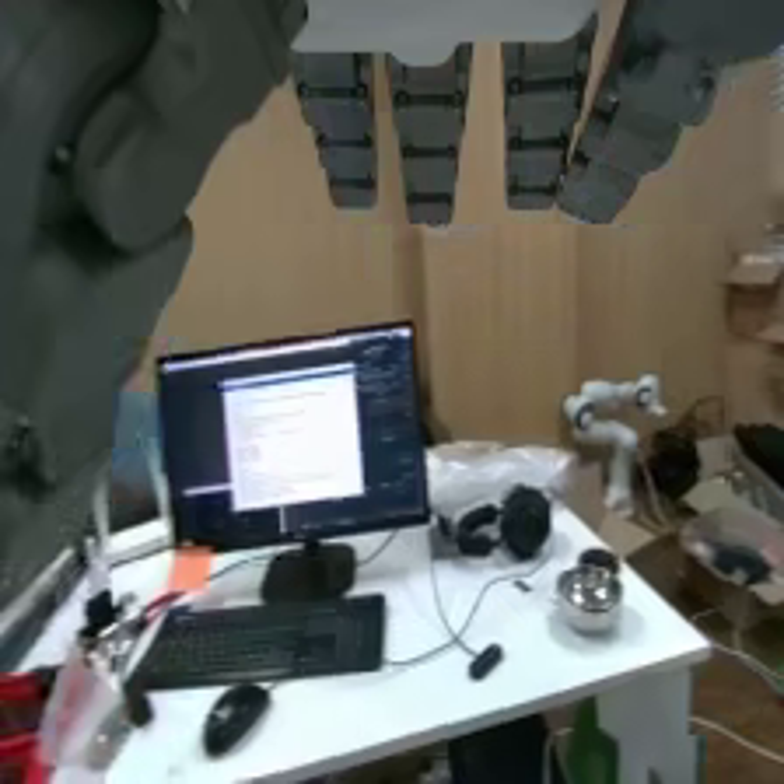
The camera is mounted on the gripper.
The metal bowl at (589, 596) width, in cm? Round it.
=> 11 cm.
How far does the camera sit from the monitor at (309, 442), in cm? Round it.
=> 102 cm.
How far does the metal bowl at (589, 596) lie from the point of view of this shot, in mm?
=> 838 mm.
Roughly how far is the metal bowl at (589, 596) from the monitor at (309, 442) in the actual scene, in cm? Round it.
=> 59 cm.
